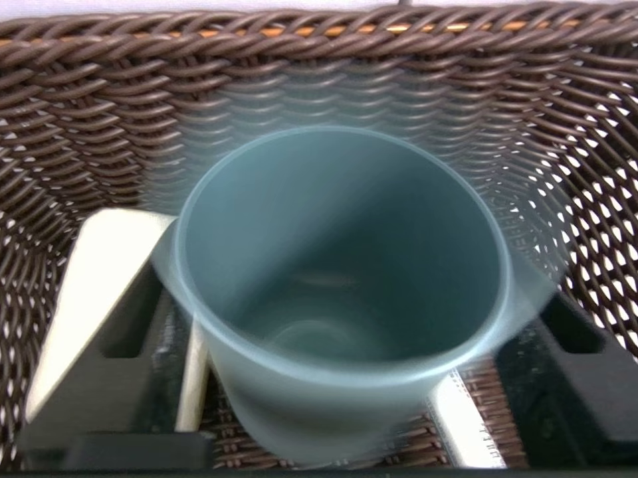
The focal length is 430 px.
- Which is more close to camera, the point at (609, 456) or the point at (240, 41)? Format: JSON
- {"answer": "point at (609, 456)"}
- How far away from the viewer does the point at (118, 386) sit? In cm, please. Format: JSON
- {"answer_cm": 6.9}
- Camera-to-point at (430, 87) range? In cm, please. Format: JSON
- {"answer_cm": 17.9}
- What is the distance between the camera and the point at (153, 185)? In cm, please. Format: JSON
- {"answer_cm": 19.9}
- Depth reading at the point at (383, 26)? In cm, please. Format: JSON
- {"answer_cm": 15.6}
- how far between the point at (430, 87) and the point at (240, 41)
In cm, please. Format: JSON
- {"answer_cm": 8.0}
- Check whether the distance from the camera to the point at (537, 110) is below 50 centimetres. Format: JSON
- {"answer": true}
